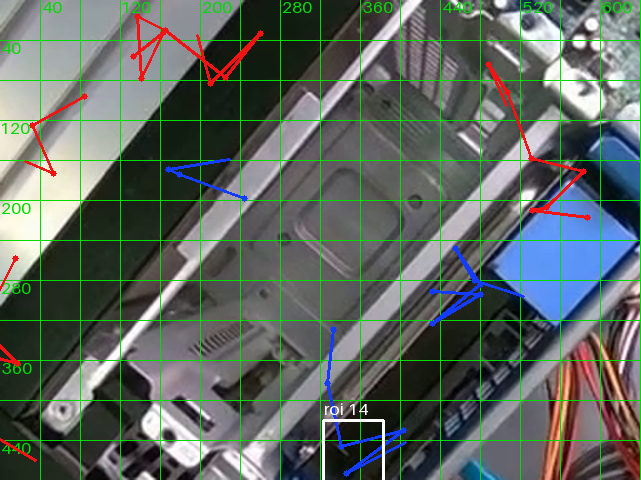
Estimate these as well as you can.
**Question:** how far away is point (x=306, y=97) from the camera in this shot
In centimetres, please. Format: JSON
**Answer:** {"result_cm": 17.5}

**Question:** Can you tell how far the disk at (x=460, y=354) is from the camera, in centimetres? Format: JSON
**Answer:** {"result_cm": 18.6}

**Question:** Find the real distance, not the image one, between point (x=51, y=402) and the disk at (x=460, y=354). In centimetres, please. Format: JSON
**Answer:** {"result_cm": 9.6}

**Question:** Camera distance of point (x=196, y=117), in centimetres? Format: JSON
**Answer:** {"result_cm": 17.1}

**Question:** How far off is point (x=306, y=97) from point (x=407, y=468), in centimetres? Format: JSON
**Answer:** {"result_cm": 9.1}

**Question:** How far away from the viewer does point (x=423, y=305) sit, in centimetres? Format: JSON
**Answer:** {"result_cm": 19.1}

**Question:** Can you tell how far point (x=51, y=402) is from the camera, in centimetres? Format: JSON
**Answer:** {"result_cm": 18.1}

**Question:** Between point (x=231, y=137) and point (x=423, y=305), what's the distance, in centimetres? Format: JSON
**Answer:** {"result_cm": 6.1}

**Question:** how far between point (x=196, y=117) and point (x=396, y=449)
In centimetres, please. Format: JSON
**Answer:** {"result_cm": 9.0}

